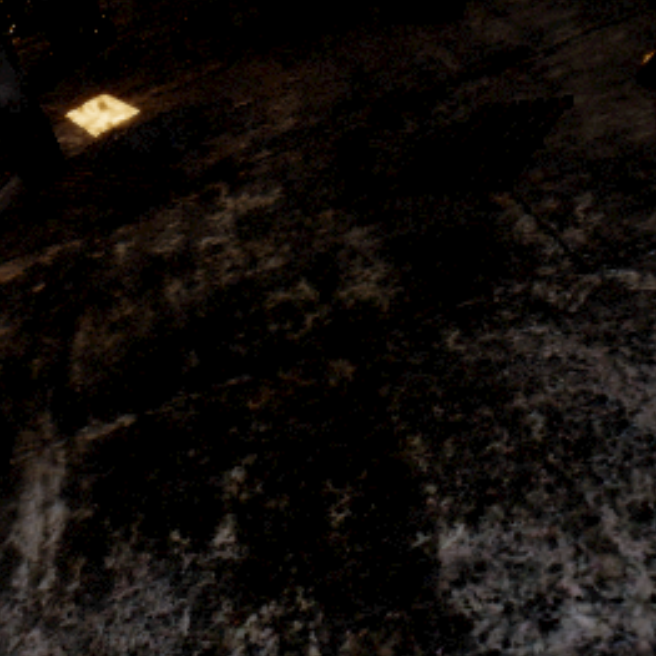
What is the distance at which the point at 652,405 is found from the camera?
15.3 feet

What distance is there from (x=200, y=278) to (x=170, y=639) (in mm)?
3824

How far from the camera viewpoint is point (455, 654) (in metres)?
3.64

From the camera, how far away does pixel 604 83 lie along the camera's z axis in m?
8.02

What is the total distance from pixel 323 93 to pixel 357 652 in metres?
7.49

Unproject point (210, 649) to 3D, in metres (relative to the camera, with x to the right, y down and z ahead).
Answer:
(-0.60, 1.67, 3.91)

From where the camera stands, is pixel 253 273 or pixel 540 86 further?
pixel 540 86

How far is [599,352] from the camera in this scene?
202 inches

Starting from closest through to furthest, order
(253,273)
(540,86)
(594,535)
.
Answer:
(594,535), (253,273), (540,86)

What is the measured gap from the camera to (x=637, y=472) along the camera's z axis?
4309mm

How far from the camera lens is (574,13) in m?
9.55

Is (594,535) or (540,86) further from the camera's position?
(540,86)

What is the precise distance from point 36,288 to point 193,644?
5.10m

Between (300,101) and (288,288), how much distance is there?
4029 mm

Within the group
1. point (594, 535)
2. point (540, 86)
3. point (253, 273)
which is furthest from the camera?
point (540, 86)

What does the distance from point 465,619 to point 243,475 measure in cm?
172

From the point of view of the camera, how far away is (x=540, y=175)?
7.02 m

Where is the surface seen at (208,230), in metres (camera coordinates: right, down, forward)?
(-1.20, -0.91, 7.93)

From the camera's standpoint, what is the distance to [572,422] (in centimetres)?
470

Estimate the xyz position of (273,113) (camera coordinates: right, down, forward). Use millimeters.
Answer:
(-731, -2438, 9932)

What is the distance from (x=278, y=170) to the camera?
8578mm

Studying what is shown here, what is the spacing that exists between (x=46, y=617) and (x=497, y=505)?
2.63m
